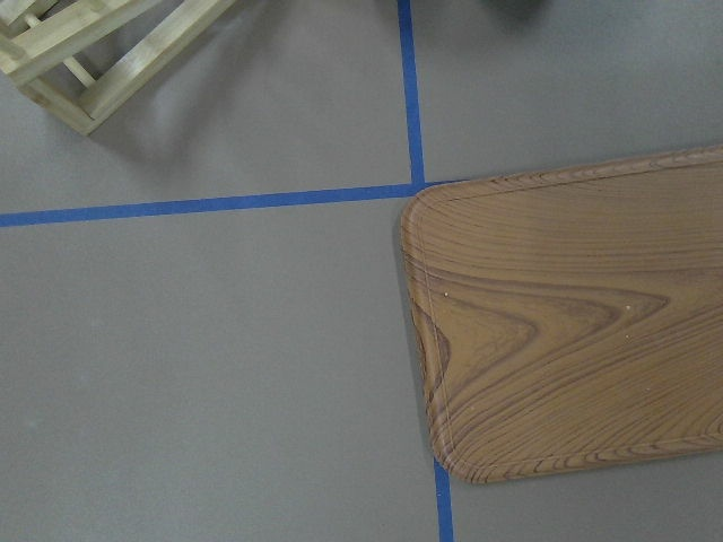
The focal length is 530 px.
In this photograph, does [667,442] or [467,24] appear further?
[467,24]

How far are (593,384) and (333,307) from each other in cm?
19.5

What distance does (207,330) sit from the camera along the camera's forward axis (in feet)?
1.305

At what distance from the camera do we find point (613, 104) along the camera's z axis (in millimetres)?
400

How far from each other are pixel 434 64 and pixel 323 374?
0.253 metres

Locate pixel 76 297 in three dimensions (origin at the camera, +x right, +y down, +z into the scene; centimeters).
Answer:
(-21.9, 1.8, 40.3)

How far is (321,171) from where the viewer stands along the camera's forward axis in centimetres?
40.5

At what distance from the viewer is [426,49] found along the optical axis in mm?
409

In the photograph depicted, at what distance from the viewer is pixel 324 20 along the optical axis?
16.30 inches

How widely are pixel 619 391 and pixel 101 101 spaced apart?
43.8 centimetres

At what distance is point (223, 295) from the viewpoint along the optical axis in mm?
399

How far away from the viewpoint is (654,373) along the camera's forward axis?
1.226 ft

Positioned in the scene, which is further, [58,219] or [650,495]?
[58,219]

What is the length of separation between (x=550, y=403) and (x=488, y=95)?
23.5 centimetres

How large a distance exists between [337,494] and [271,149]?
0.264m

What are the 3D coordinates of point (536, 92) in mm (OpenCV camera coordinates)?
(134, -140, 403)

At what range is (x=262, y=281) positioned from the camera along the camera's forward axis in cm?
39.9

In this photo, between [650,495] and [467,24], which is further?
[467,24]

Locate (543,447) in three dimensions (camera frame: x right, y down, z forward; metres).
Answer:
(0.129, 0.123, 0.371)

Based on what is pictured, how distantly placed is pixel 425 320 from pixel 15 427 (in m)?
0.320

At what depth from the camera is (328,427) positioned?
1.275ft
